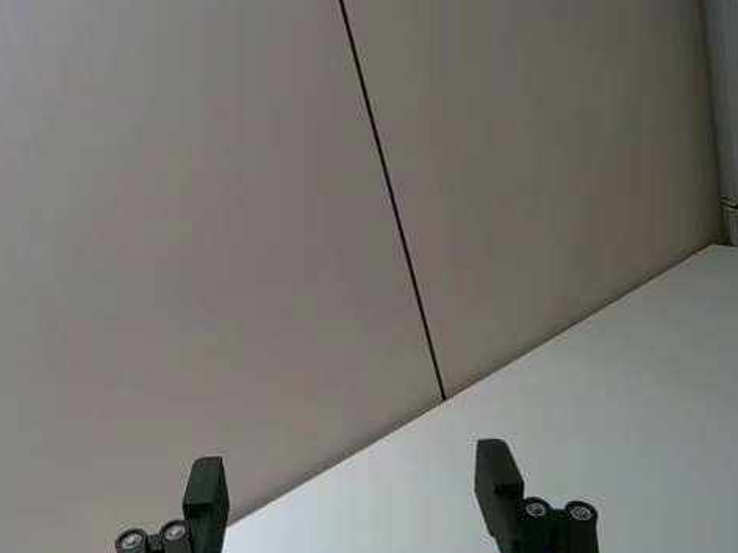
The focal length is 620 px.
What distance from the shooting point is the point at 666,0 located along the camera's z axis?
69.1 centimetres

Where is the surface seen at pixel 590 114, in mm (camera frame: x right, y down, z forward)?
(232, -171, 664)

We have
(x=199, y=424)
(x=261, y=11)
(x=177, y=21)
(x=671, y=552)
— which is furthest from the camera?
(x=199, y=424)

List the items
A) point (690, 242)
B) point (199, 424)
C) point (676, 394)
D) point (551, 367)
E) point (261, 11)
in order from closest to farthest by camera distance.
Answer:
point (261, 11)
point (199, 424)
point (676, 394)
point (551, 367)
point (690, 242)

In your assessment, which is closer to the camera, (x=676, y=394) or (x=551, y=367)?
(x=676, y=394)

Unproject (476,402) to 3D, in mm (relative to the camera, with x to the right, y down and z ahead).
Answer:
(102, 121, 605)

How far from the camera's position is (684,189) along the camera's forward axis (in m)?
0.764

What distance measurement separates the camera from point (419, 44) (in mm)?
547

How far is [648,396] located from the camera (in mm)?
554

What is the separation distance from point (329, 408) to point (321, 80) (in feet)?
0.946

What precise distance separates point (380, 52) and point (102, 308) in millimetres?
313

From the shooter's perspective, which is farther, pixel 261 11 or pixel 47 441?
pixel 261 11

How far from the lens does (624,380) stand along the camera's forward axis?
58.4 centimetres

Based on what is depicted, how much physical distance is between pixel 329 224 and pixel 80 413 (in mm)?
249

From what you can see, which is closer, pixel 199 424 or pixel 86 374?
pixel 86 374

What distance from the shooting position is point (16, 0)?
0.382 metres

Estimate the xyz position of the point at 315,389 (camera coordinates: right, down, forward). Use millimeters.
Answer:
(-49, 101, 553)

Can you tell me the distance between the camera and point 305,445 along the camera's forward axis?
0.556m

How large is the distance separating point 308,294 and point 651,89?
46.2cm

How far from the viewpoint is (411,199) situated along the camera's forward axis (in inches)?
22.49

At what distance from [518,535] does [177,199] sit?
37.9 centimetres

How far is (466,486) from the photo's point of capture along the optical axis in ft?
1.643

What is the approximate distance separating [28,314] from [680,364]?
21.81 inches
